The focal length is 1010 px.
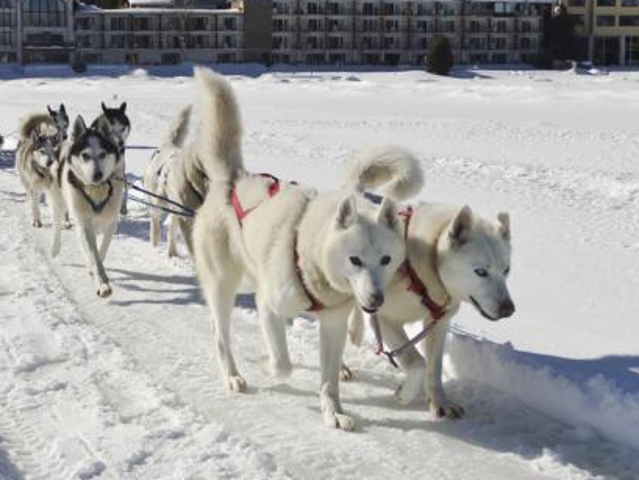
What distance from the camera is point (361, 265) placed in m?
3.94

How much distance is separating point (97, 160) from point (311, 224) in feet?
9.69

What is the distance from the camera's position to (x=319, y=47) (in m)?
71.1

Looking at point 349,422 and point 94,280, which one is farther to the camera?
point 94,280

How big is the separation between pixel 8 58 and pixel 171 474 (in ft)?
221

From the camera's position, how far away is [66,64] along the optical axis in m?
66.4

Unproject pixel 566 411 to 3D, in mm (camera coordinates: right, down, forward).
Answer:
(1054, 738, 4415)

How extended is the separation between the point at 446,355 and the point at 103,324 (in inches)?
77.7

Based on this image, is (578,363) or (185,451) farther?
(578,363)

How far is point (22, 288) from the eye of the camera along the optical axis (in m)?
6.47

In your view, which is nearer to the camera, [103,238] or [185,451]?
[185,451]

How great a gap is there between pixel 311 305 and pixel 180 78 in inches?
2030

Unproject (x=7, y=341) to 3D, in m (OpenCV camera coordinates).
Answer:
(-1.66, 0.54, 5.28)

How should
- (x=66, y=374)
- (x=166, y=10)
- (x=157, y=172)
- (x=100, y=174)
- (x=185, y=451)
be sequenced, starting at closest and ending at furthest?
1. (x=185, y=451)
2. (x=66, y=374)
3. (x=100, y=174)
4. (x=157, y=172)
5. (x=166, y=10)

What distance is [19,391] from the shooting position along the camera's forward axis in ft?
14.7

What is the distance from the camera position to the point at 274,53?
70.2m

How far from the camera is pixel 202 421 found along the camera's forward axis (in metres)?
4.20

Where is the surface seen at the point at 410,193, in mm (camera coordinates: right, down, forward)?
(436, -228, 4945)

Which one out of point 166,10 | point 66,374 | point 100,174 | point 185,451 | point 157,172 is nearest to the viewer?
point 185,451

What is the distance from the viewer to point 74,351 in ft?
16.9

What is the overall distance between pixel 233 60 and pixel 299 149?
5433cm

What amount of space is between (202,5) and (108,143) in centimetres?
6520

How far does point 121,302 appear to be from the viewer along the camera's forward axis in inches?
245
